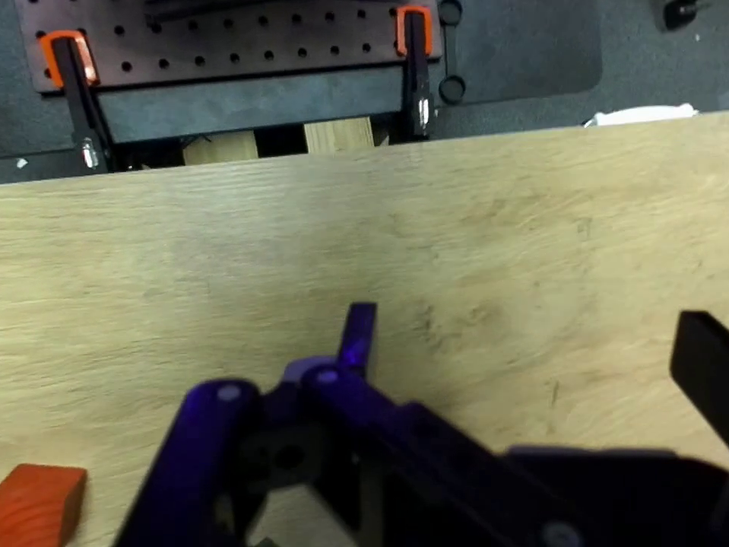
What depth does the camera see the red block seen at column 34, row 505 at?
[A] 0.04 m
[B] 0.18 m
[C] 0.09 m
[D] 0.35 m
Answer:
[D]
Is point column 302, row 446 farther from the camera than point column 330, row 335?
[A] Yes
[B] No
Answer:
[B]
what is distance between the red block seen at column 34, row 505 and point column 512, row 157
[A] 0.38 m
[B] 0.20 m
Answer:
[A]
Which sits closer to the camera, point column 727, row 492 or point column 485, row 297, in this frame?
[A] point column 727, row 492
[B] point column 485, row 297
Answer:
[A]
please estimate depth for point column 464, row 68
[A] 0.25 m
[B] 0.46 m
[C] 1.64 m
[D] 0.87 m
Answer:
[B]
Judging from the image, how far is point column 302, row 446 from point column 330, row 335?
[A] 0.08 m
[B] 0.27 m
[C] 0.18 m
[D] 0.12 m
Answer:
[B]
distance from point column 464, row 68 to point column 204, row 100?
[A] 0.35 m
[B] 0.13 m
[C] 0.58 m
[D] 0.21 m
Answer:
[D]
